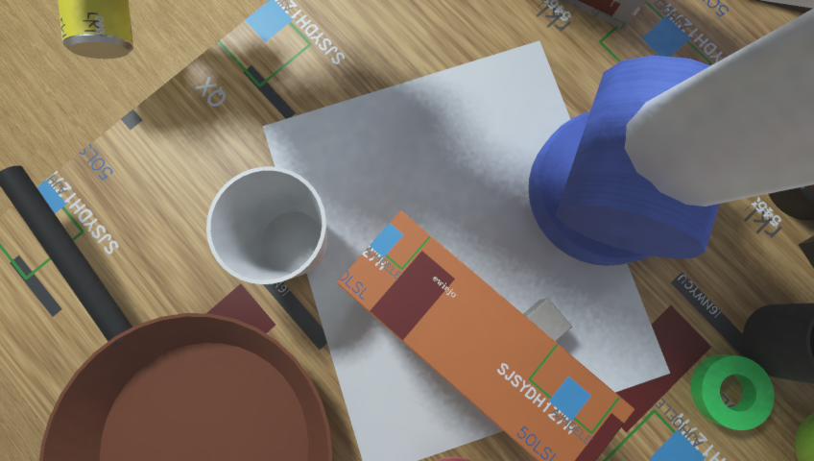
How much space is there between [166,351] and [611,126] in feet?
1.394

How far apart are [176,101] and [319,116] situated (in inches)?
5.66

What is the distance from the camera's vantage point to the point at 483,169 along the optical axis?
0.524m

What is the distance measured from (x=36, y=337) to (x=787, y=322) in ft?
2.173

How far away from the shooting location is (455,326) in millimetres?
342

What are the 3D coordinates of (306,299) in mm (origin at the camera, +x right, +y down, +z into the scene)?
(-94, 64, 505)

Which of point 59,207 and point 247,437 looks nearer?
point 247,437

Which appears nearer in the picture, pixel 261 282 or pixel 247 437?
pixel 261 282

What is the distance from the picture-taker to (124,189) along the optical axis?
0.521 m

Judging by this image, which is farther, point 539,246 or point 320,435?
point 539,246

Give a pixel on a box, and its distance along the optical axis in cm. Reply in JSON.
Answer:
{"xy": [485, 346], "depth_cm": 34.0}

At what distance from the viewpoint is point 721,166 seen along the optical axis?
30.3 centimetres

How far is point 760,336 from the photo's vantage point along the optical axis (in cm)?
47.5

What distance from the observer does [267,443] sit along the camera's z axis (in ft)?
1.578

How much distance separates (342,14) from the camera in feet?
1.806

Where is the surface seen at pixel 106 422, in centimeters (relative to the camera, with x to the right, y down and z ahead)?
(-27.0, 17.2, 48.4)

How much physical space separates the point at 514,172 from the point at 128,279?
1.252 feet

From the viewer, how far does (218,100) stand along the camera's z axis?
0.536m
